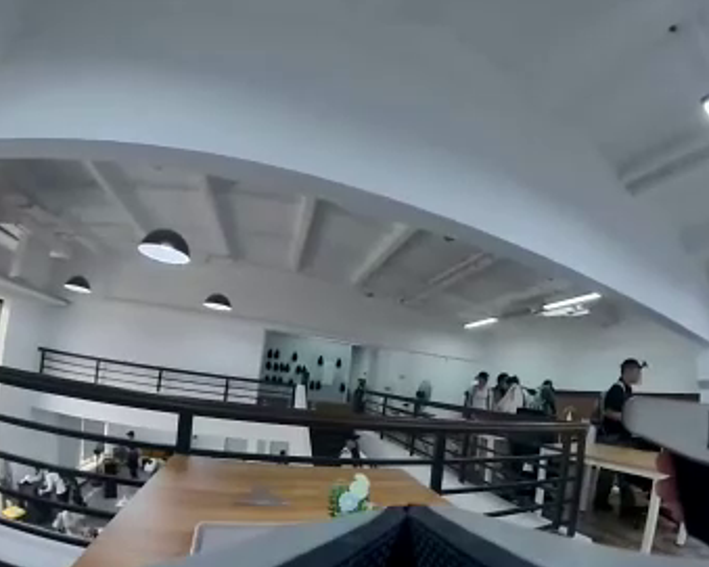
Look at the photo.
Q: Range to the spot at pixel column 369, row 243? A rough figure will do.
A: approximately 6.0 m
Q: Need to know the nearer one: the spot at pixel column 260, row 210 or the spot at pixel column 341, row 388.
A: the spot at pixel column 260, row 210
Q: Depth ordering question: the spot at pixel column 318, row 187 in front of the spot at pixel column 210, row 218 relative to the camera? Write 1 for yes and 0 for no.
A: 1
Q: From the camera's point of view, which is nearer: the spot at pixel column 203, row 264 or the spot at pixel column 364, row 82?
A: the spot at pixel column 364, row 82
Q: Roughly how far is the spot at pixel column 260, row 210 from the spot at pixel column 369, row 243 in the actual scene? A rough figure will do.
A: approximately 2.0 m
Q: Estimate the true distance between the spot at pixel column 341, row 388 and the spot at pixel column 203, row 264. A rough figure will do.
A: approximately 4.3 m
